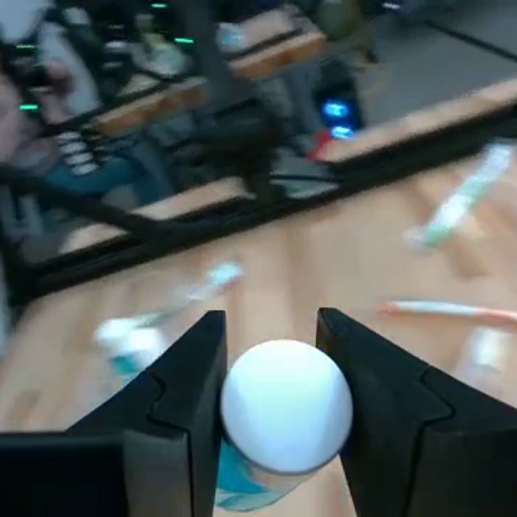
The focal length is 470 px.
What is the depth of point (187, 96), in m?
1.489
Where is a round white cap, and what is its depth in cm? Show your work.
Position in the image: (287, 402)
Opposite edges: (287, 341), (287, 473)
Size in pixels = 473 - 341 = 132 px
True size ~ 2.1 cm
Distance from the camera = focal length * true size / size in pixels = 470 * 2.1 / 132 = 7.5 cm
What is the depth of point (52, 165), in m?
1.780
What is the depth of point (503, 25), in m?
3.420
